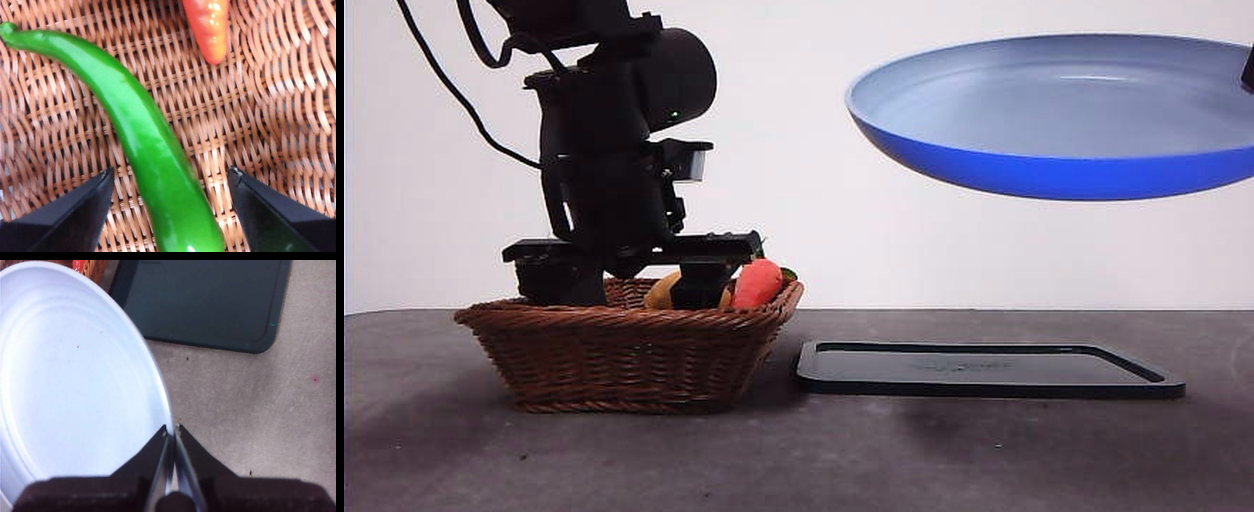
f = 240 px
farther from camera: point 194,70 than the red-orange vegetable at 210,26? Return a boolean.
true

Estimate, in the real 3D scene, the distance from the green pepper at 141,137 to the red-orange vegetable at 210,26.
My estimate is 6.9 cm.

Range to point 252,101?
Point 252,101 sits about 14.7 cm away.

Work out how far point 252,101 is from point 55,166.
About 12.8 cm, straight-line.

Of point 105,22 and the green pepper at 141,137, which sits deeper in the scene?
Point 105,22 is the farther one.

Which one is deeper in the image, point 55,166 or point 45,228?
Point 55,166, I'd say.

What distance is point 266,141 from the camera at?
Estimated at 14.6 cm.

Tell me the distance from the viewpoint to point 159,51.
Point 159,51 sits about 14.9 cm away.

